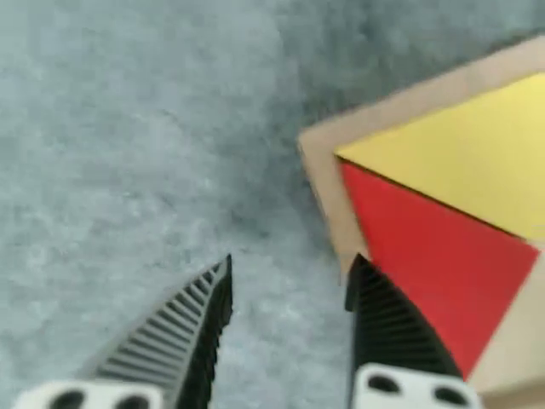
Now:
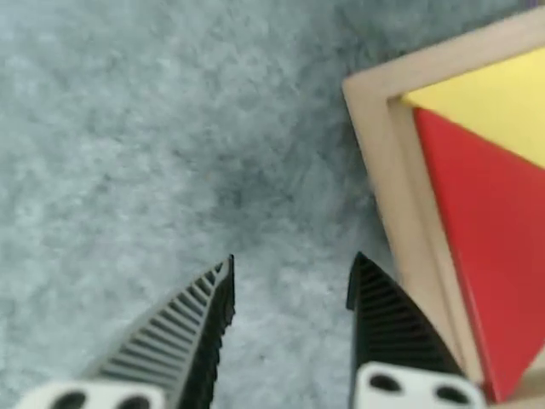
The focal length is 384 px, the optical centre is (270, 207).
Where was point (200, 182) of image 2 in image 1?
[186, 221]
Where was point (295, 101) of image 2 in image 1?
[265, 150]
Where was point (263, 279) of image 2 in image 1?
[243, 307]
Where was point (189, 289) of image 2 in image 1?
on the gripper
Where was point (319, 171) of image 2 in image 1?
[289, 209]
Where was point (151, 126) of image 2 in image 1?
[143, 174]
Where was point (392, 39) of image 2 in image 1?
[345, 97]
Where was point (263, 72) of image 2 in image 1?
[237, 126]
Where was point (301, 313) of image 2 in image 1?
[279, 338]
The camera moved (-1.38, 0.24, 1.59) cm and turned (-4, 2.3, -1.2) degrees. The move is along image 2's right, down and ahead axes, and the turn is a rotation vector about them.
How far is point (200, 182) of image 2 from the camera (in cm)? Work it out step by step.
Same point in image 1: (186, 221)
Lens distortion: small
With the camera's turn undone = (186, 221) rotated by (4, -2.3, 1.2) degrees = (170, 192)
Parallax in x = 170 - 200 = -30 px
Pixels from centre = 170 - 270 = -100 px
Depth = (focal length * move right - pixels from centre * move ahead) / parallax = (384 * (-1.38) - (-100) * 1.59) / (-30) = (-529.92 - (-159)) / (-30) = -370.92 / (-30) = 12.4 cm
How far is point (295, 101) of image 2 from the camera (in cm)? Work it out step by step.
Same point in image 1: (265, 150)
Lens distortion: small
With the camera's turn undone = (265, 150) rotated by (4, -2.3, 1.2) degrees = (251, 122)
Parallax in x = 251 - 295 = -44 px
Pixels from centre = 251 - 270 = -19 px
Depth = (focal length * move right - pixels from centre * move ahead) / parallax = (384 * (-1.38) - (-19) * 1.59) / (-44) = (-529.92 - (-30.21)) / (-44) = -499.71 / (-44) = 11.4 cm
